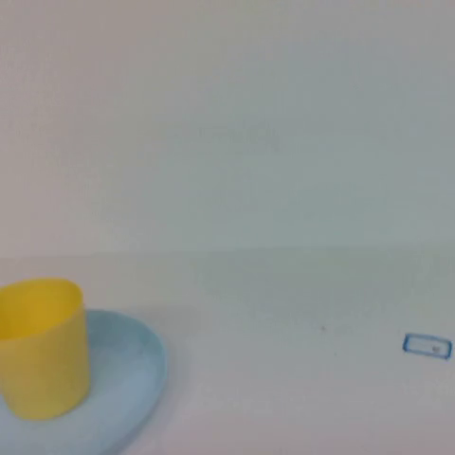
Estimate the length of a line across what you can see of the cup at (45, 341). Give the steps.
Actual size ≈ 9.5 cm
Edge pixels: (45, 279), (45, 419)
Apparent size = 419 − 279 = 140 px
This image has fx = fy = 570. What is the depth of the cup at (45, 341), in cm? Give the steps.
Depth = focal length × actual size / apparent size = 570 × 9.5 / 140 = 38.7 cm
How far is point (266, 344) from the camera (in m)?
0.448
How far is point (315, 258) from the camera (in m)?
0.553
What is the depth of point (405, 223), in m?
0.591
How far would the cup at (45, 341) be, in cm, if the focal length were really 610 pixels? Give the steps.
Depth = focal length × actual size / apparent size = 610 × 9.5 / 140 = 41.4 cm
